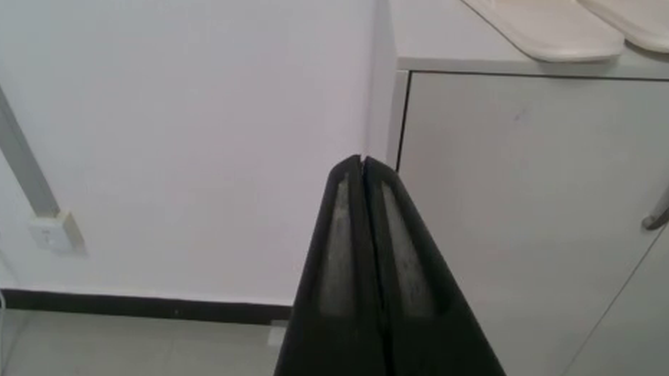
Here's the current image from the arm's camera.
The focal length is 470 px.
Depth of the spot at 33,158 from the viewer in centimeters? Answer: 67.1 centimetres.
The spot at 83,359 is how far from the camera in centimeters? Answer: 83.1 centimetres.
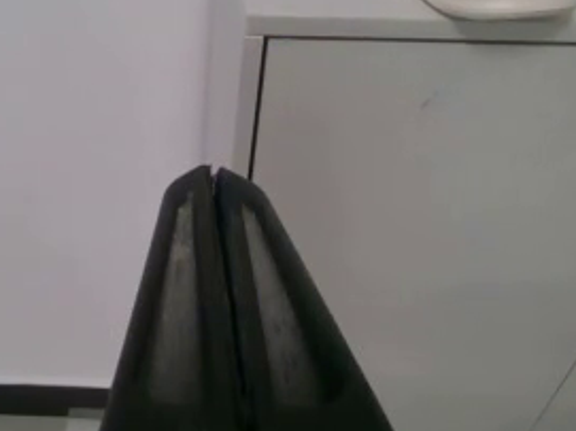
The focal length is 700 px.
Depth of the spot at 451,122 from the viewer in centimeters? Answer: 35.2 centimetres.
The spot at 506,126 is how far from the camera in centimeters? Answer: 36.0 centimetres.
